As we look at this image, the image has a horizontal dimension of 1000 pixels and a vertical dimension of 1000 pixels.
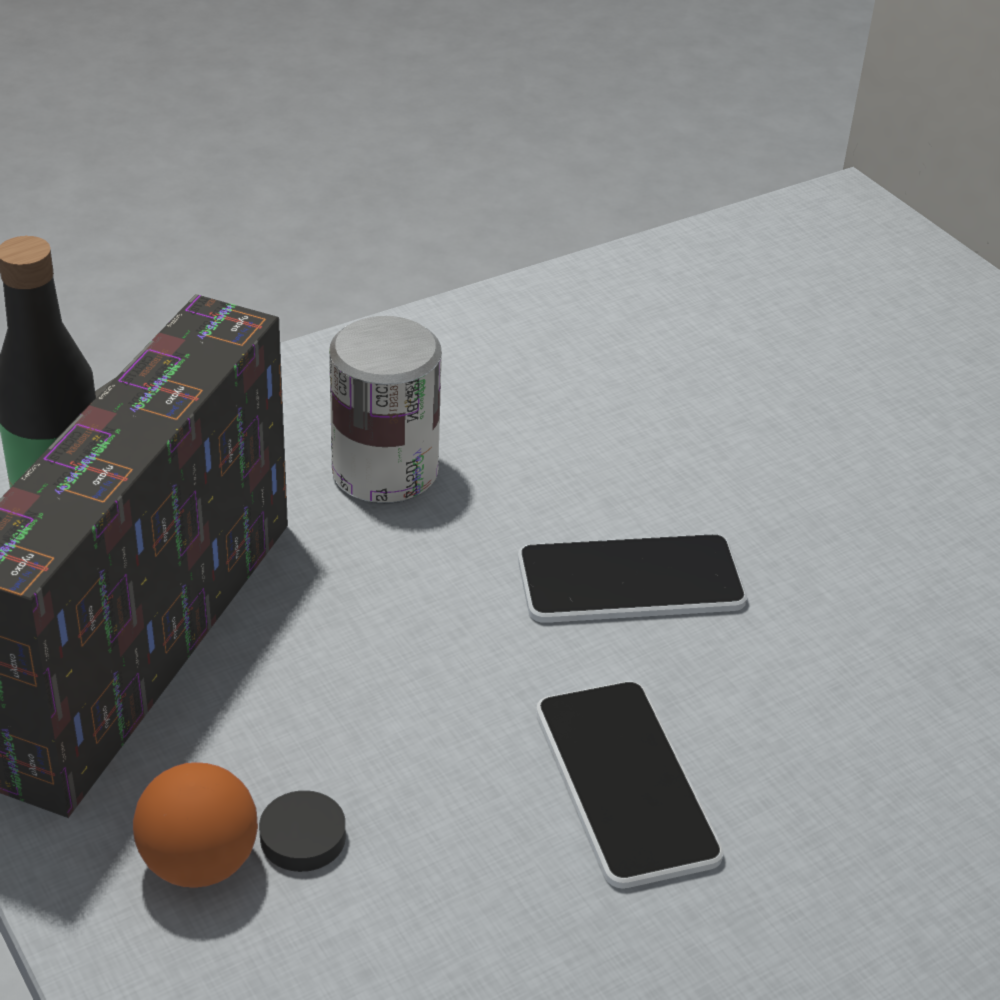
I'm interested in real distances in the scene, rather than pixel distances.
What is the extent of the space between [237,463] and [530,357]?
1.101 feet

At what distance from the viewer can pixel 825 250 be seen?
59.43 inches

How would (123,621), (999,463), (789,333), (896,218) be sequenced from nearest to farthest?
1. (123,621)
2. (999,463)
3. (789,333)
4. (896,218)

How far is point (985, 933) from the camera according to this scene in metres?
0.992

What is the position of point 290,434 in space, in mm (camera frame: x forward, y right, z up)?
(1294, -149, 47)

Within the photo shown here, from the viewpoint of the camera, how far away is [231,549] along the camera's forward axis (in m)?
1.138

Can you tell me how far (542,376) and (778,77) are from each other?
2.151 meters

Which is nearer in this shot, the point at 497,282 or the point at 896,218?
the point at 497,282

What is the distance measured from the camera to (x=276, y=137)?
3.095 meters

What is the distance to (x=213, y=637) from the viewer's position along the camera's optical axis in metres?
1.137

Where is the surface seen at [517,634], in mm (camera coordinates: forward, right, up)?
(1151, 11, -85)

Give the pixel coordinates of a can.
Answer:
(385,408)

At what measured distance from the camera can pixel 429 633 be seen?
114.9 cm

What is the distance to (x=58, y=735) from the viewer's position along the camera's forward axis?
983mm

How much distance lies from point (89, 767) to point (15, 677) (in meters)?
0.095

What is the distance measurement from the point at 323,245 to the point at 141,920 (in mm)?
1976

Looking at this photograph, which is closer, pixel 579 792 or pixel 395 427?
pixel 579 792

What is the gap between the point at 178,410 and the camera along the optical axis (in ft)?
3.389

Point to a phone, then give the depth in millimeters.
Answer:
[630, 578], 1183 millimeters
